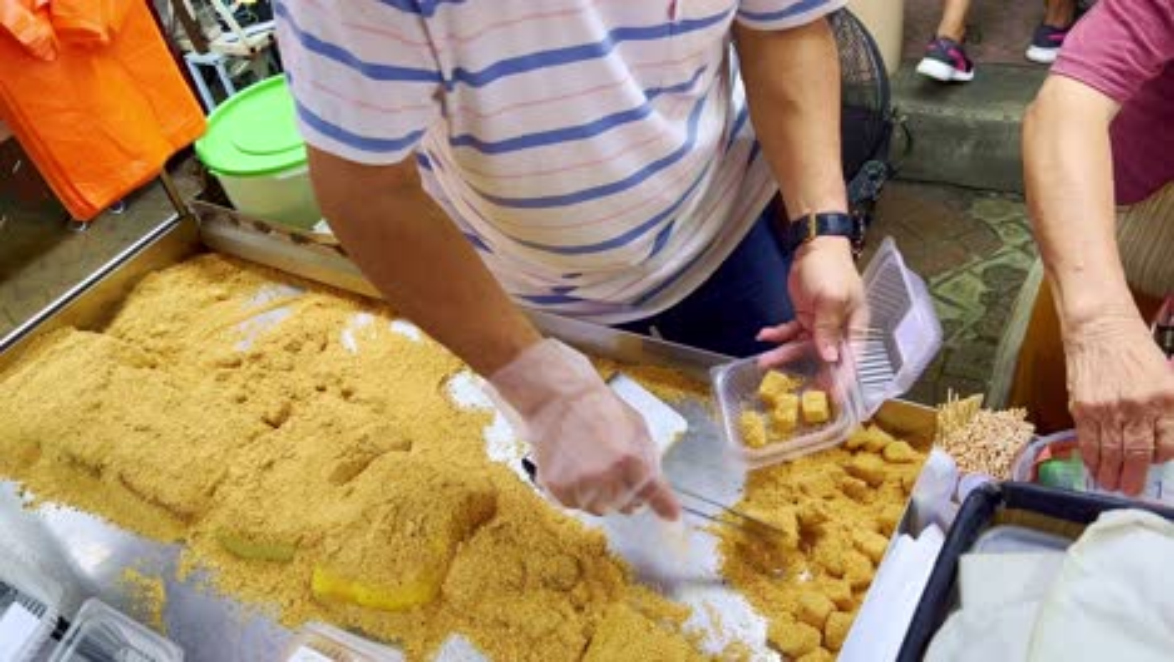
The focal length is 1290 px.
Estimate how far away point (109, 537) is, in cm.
121.0
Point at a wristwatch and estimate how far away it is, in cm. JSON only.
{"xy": [826, 229], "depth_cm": 111.2}
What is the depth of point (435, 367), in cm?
130.9
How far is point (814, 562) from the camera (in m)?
1.058
